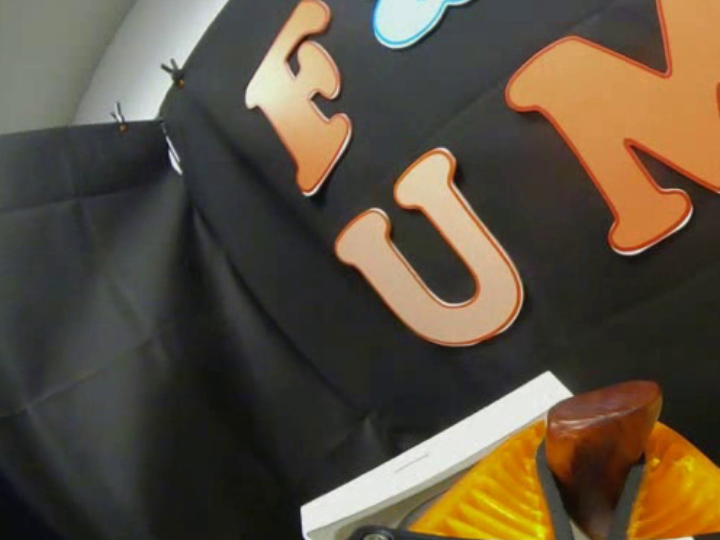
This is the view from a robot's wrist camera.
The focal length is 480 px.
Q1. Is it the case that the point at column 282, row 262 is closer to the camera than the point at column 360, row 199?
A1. No

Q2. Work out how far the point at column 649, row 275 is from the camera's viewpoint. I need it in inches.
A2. The distance between the camera and the point at column 649, row 275 comes out to 19.9 in.

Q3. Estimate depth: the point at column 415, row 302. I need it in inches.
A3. Relative to the camera, the point at column 415, row 302 sits at a depth of 30.9 in.

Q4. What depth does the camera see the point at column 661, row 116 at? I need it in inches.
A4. Measured from the camera, the point at column 661, row 116 is 16.7 in away.

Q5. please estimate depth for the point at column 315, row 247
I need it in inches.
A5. Measured from the camera, the point at column 315, row 247 is 35.8 in away.

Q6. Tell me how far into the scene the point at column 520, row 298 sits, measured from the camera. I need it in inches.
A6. The point at column 520, row 298 appears at a camera distance of 25.4 in.

